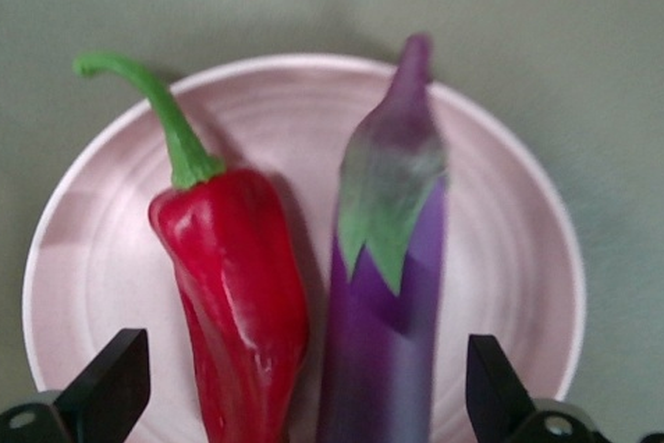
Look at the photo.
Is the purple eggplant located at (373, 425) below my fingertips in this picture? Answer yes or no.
Yes.
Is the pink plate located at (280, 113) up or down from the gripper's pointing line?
Move the gripper up.
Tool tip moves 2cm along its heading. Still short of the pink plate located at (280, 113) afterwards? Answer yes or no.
Yes
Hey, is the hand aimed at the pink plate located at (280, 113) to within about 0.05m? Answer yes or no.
No
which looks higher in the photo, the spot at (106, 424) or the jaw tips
The jaw tips are higher in the photo.
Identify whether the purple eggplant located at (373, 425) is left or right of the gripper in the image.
Right, judging by the image.
